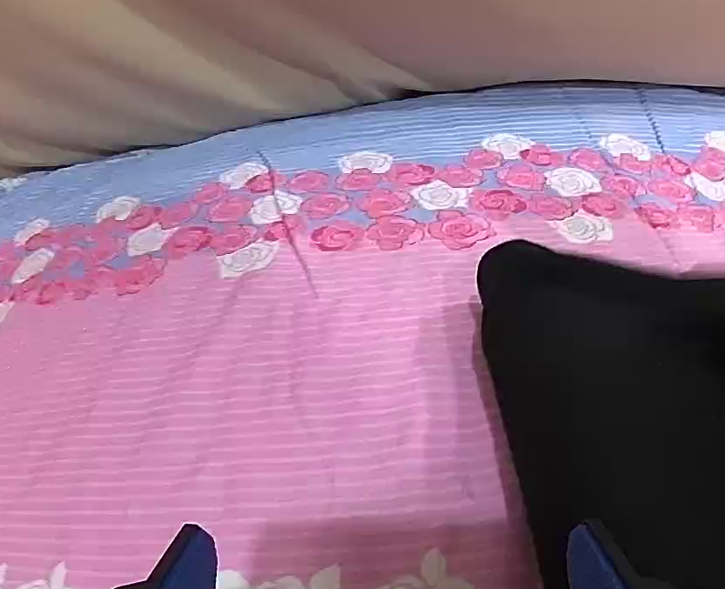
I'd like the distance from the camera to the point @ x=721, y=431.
15.7 cm
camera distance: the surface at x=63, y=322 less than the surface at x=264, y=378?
nope
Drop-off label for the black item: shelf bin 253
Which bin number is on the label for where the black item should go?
The label says bin 253.
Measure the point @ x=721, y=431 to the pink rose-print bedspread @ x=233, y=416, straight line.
19.3 cm
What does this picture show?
A wrist or gripper camera looks down at a striped bedspread with a band of roses, with a black item lying on the right and two gripper tips at the bottom edge.
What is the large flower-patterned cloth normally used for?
It is normally used to cover a bed.
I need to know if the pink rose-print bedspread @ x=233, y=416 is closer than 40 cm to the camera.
yep
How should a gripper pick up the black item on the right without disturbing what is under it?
Pinch only the black material gently at an edge and lift it straight up, so the cloth beneath isn't caught.
